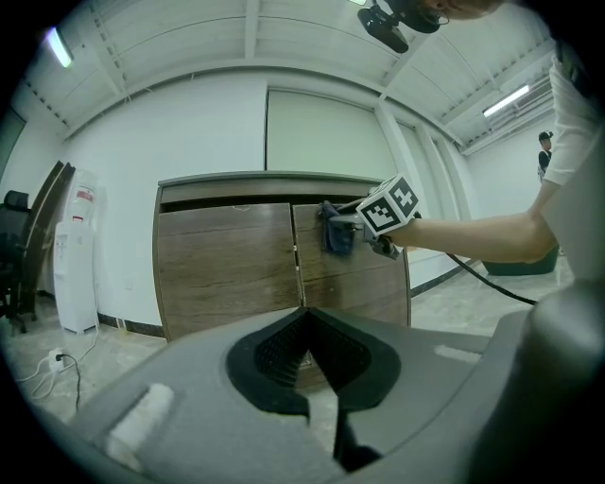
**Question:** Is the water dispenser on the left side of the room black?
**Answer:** No, the water dispenser is mostly white.

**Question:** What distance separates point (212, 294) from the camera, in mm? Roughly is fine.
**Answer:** About 289 mm

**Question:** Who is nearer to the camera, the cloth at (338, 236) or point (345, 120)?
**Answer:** The cloth at (338, 236)

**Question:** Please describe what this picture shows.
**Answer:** In a white-walled room, a person's arm extends a hand-held device with a black-and-white marker cube, holding a dark cloth against a brown wooden cabinet, while a gripper's black jaws appear in the foreground and a white water dispenser stands to the left.

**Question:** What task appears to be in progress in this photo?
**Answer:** A cabinet door appears to be being wiped with a dark cloth.

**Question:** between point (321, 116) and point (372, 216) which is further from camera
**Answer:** Point (321, 116)

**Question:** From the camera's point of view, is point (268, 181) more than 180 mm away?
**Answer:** Yes

